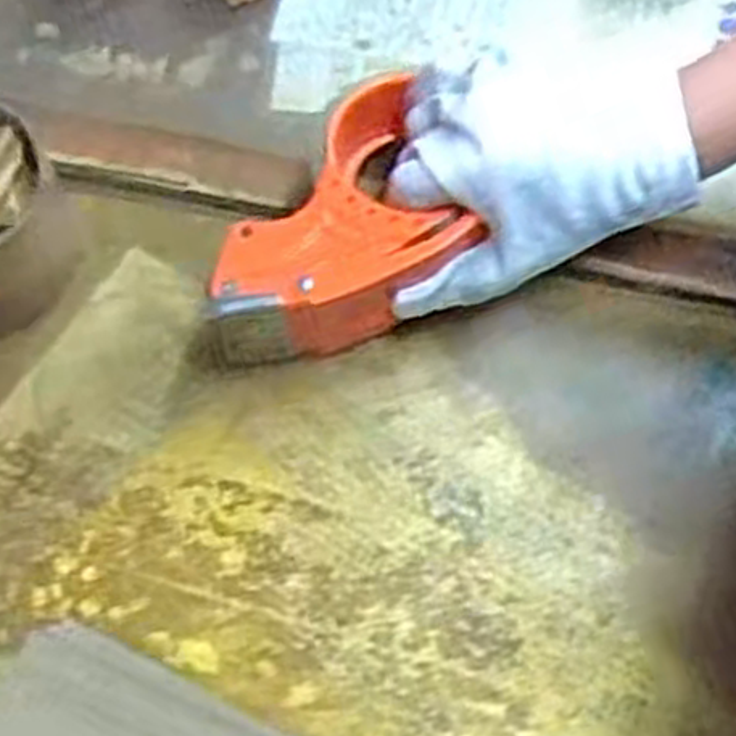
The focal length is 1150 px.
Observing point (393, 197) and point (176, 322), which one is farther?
point (176, 322)

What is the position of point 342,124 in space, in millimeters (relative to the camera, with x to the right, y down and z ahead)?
(-12, -117, 543)

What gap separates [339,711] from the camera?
0.484m

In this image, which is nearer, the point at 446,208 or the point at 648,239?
the point at 446,208

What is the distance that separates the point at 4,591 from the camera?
1.666 feet

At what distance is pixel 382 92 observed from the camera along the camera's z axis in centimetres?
53.7

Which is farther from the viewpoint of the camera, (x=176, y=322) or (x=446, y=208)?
(x=176, y=322)

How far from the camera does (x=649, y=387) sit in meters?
0.532

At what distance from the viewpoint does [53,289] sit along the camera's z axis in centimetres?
56.1

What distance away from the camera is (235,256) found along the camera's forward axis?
19.71 inches

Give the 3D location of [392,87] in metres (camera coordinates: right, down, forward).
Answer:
(0.011, -0.134, 0.537)

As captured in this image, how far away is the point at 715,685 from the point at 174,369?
0.903 ft

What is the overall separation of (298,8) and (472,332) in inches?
8.39

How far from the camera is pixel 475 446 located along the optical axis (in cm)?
52.4

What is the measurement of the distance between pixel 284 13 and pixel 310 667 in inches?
13.46

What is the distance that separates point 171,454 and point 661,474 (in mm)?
220

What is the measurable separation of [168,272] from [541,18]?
0.248 m

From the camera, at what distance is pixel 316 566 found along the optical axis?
1.656ft

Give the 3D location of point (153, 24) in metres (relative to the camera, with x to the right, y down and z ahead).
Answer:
(-0.118, -0.189, 0.620)

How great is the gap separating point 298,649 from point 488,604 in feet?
0.268

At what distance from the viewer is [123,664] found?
1.499 feet
